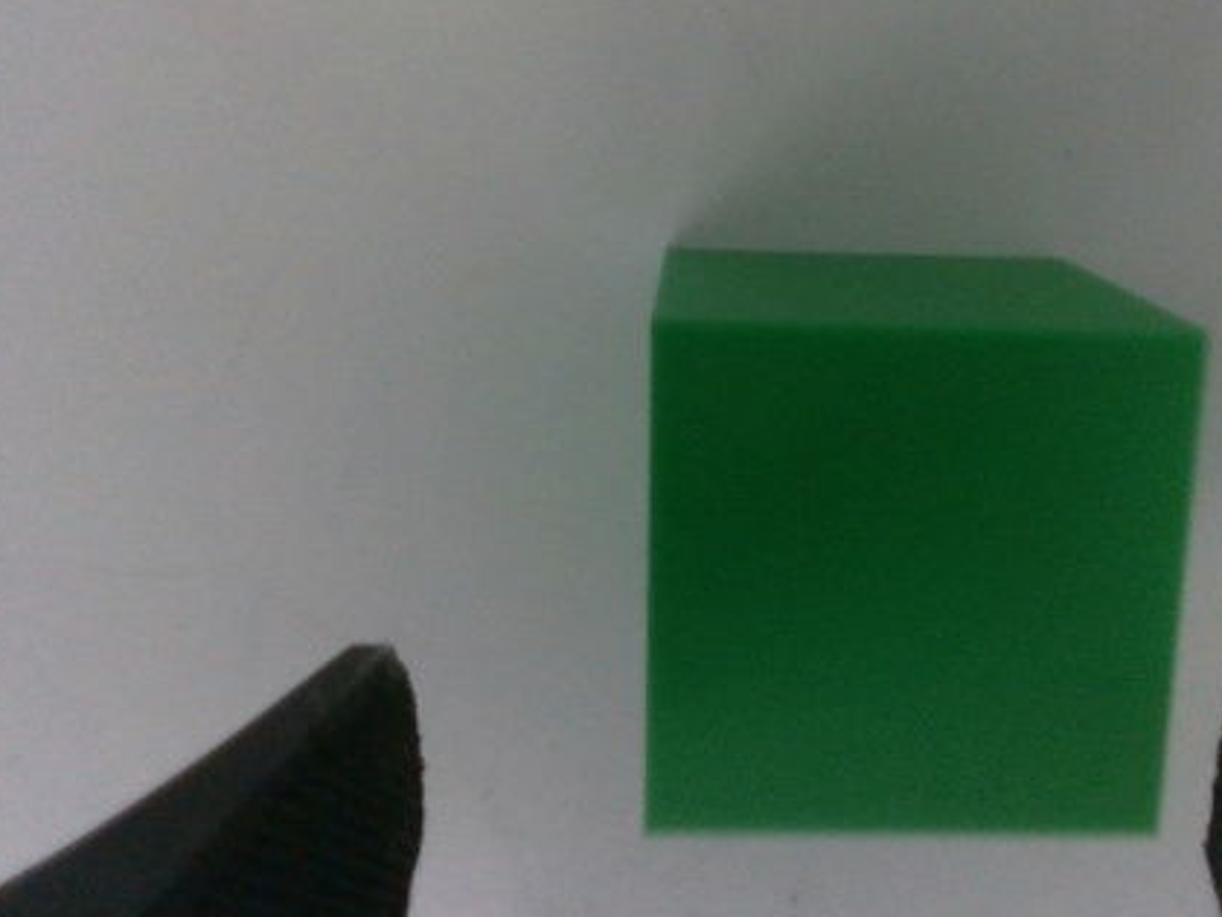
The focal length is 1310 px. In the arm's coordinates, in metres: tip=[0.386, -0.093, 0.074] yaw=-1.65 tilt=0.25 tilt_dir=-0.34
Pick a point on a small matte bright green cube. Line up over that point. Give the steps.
Small matte bright green cube: at (912, 545)
Going straight down, the gripper lands at: (812, 752)
Gap right in the image ≈ 0.008 m
Gap up in the image ≈ 0.020 m
Image right, in the arm's axes = (cos(yaw), sin(yaw)) = (cos(-1.65), sin(-1.65)) = (-0.079, -0.997)
Image up, in the arm's axes = (-sin(yaw), cos(yaw)) = (0.997, -0.079)
Move = gap right * image right + gap up * image up = 0.008 * (-0.079, -0.997) + 0.020 * (0.997, -0.079) = (0.019, -0.010) m
Goal = tip + move = (0.386, -0.093) + (0.019, -0.010) = (0.405, -0.103) m
Length of the move = sqrt(0.019^2 + (-0.010)^2) = 0.021 m
Lined up before moving (within 0.02 m)? 0.021 >= 0.02, so no
